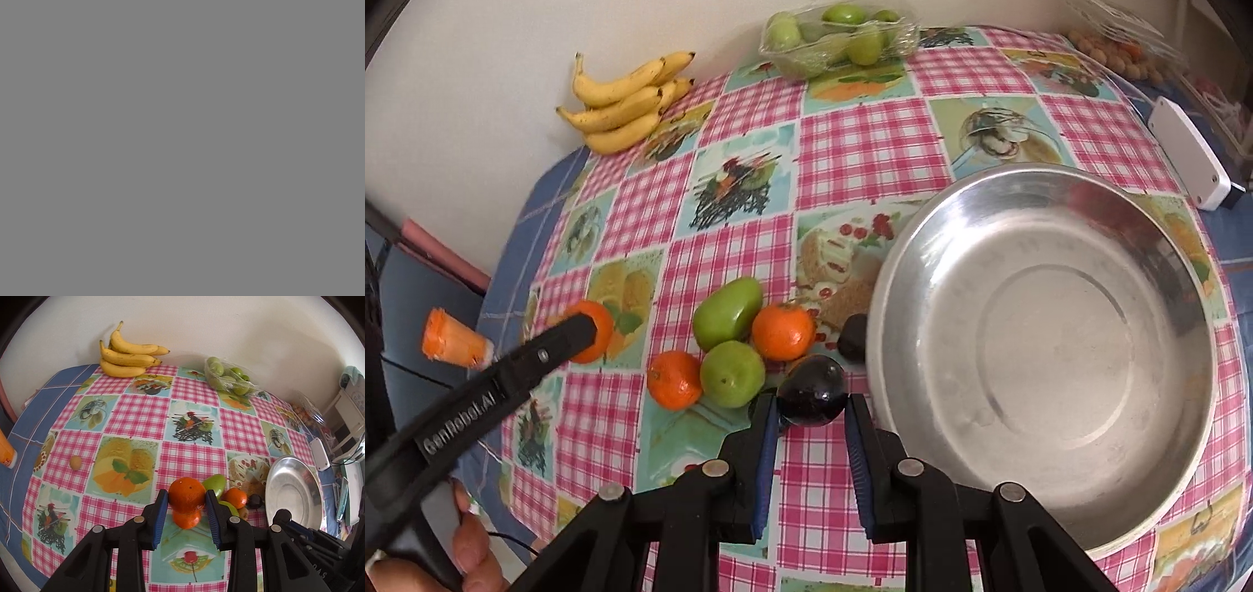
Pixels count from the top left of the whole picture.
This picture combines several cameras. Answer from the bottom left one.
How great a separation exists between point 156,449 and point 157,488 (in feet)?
0.237

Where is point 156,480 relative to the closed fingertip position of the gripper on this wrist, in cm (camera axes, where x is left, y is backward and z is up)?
(4.7, -9.4, -0.4)

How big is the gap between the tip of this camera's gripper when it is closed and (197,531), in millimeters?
106

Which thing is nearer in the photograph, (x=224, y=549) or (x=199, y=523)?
(x=224, y=549)

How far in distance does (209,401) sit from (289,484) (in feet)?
0.964

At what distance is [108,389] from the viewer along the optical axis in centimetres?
30.8

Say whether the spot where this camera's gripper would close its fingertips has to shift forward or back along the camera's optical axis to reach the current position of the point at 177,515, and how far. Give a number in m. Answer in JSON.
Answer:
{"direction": "forward", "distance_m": 0.045}

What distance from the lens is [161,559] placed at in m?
0.164

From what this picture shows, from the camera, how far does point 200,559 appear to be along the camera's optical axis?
173mm

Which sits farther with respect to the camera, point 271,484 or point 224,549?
point 271,484

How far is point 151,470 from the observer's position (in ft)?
0.757

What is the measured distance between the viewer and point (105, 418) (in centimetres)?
26.4

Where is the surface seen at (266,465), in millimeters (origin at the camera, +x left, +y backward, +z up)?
(-186, -280, -21)

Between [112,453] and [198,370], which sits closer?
[112,453]

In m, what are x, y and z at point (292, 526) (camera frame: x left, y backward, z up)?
(-0.132, -0.118, -0.086)

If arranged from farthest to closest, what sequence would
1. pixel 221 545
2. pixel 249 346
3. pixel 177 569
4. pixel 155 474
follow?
1. pixel 249 346
2. pixel 155 474
3. pixel 177 569
4. pixel 221 545

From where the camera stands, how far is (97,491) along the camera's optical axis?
194 millimetres

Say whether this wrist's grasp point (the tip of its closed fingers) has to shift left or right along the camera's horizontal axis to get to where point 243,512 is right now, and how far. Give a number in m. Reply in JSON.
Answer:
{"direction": "right", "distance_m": 0.093}

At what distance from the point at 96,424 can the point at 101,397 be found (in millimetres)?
95

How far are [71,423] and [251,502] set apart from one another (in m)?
0.413

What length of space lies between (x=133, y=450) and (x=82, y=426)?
5.70 inches

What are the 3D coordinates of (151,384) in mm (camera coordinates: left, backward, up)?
(92, -342, 198)

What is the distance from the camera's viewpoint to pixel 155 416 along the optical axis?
0.946 feet

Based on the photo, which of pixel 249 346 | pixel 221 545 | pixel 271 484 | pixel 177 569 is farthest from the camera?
pixel 249 346

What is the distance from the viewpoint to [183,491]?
0.379ft

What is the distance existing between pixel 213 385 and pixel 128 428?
0.264m

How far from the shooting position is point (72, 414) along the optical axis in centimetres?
25.4
